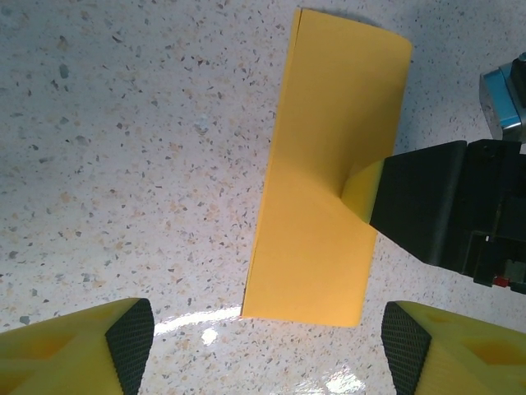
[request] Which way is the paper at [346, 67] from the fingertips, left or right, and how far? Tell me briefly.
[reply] Just about 52 millimetres to the right.
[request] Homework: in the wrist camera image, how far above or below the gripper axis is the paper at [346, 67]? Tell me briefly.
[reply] Estimate: 53 millimetres up.
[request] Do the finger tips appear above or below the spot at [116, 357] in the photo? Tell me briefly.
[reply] In the photo, the finger tips are above the spot at [116, 357].
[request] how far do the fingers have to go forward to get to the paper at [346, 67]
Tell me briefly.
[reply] About 164 millimetres.
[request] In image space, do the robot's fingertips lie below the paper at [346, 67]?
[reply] Yes.
